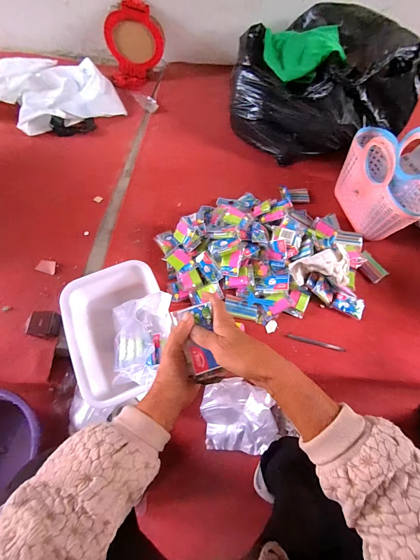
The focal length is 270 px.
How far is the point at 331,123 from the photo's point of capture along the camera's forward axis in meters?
0.769

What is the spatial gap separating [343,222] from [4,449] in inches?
42.82

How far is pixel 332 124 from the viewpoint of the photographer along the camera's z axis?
76.9 cm

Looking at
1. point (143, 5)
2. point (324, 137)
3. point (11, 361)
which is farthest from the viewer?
point (143, 5)

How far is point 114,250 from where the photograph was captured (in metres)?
0.743

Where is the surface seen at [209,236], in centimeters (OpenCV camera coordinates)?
(-0.1, -11.5, 70.7)

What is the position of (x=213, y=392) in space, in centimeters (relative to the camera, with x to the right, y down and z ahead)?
(0.8, 30.5, 72.8)

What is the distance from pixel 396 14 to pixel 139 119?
43.14 inches

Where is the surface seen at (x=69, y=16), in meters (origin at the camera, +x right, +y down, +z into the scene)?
(-0.575, -1.077, 1.103)

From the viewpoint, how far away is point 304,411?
0.916 feet

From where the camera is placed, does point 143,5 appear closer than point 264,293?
No

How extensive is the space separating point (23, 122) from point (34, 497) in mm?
1107

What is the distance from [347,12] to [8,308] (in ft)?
4.033

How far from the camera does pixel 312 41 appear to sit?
733 millimetres

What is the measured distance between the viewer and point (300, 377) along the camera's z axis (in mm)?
283

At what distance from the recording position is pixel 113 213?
2.603 ft

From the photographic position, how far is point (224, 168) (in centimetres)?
88.4

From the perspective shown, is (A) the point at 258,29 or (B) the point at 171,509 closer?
(B) the point at 171,509

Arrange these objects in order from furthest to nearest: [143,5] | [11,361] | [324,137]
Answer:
[143,5] → [324,137] → [11,361]

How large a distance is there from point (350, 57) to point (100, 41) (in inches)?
40.84

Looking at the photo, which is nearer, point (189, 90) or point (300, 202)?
point (300, 202)

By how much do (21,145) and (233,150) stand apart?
2.333 ft

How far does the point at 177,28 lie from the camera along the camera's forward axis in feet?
3.350
